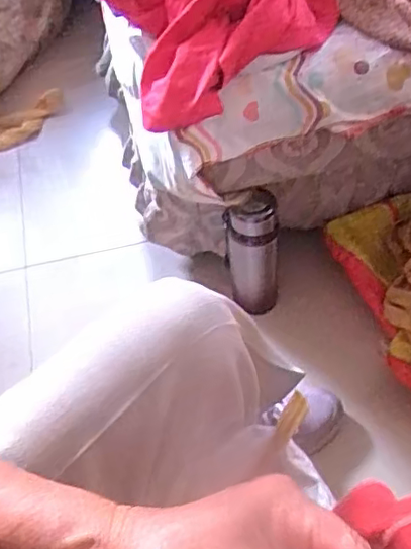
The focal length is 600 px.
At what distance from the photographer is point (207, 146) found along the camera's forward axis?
2.175 ft

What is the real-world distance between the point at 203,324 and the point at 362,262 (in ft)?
1.943

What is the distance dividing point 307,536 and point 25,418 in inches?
8.47

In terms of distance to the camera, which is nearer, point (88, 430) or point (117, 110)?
point (88, 430)

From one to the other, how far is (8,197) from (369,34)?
0.774 metres

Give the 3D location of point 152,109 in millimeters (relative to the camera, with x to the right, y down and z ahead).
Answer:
(-55, -176, 659)

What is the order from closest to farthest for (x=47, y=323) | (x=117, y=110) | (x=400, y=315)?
(x=400, y=315) < (x=47, y=323) < (x=117, y=110)

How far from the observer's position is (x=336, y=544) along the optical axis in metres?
0.247

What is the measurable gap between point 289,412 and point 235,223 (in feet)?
1.223

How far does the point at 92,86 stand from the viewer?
1327 mm

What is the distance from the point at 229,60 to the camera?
0.644 m

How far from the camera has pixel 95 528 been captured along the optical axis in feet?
0.865

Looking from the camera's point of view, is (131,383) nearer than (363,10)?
Yes

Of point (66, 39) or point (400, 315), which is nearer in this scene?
point (400, 315)

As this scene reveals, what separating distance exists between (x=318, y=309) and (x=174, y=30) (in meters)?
0.504

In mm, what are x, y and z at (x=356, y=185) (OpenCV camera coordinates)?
(239, -140, 939)

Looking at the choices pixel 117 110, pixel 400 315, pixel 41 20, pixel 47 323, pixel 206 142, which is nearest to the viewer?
pixel 206 142

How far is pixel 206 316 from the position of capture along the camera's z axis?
415 mm

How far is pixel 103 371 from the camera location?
1.309 ft

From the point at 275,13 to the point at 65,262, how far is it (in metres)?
0.585

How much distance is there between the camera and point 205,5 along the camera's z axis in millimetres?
640

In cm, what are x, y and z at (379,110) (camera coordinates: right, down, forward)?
(20.3, -19.1, 69.6)

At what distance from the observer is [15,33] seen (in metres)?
1.390
